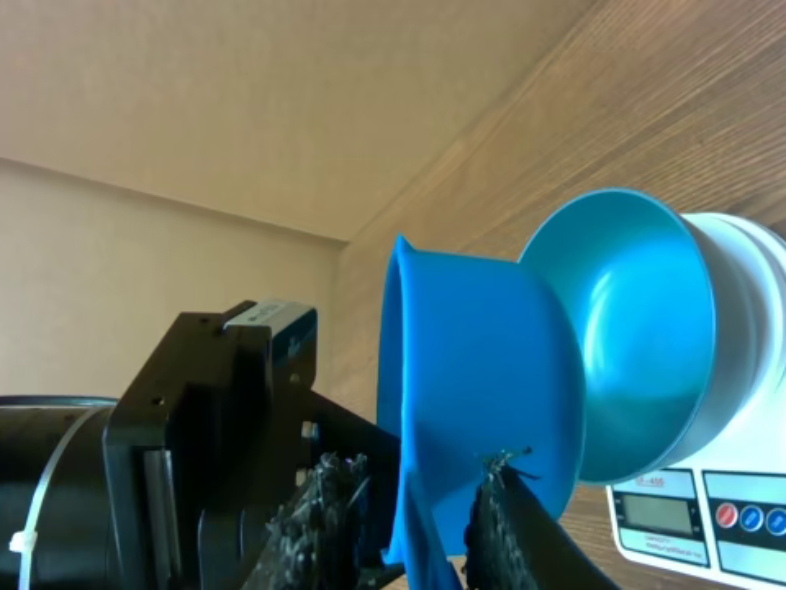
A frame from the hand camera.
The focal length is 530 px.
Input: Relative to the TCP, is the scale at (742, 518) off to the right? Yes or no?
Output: yes
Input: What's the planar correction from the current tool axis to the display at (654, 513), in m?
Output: The gripper should go 0.15 metres right and 0.20 metres down.
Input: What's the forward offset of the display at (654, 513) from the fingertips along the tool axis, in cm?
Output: 18 centimetres more.
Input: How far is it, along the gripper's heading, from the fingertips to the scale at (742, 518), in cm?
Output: 14 centimetres from the fingertips.
